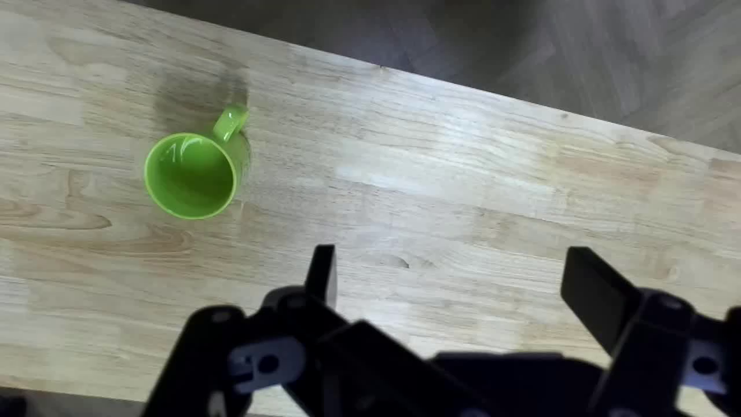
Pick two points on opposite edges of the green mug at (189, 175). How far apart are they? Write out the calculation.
Physical size ≈ 11.2 cm
Edges: (150, 196), (248, 146)
Apparent size = √((248 - 150)² + (196 - 146)²) = 110 px
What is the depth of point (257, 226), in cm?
53.0
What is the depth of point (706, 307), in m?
0.633
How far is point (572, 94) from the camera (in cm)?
122.9
